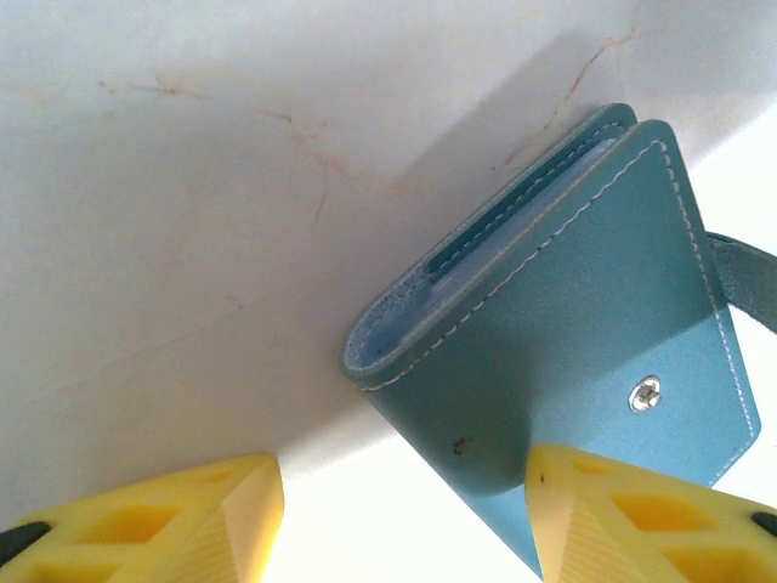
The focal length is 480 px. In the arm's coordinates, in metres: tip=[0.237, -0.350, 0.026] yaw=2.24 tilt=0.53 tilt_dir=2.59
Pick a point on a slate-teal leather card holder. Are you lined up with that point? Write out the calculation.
Slate-teal leather card holder: pixel (571, 328)
Spot straight below the gripper: (377, 447)
Error right in the picture: about 0.031 m
Error up in the picture: about 0.026 m
Picture right, in the arm's axes = (cos(yaw), sin(yaw)) = (cos(2.24), sin(2.24)) = (-0.620, 0.784)
Picture up, in the arm's axes = (-sin(yaw), cos(yaw)) = (-0.784, -0.620)
Move = error right * picture right + error up * picture up = 0.031 * (-0.620, 0.784) + 0.026 * (-0.784, -0.620) = (-0.040, 0.008) m
New position = tip + move = (0.237, -0.350) + (-0.040, 0.008) = (0.197, -0.342) m
Length of the move = sqrt((-0.040)^2 + 0.008^2) = 0.041 m
Lined up (within 0.02 m)? 0.041 >= 0.02, so no
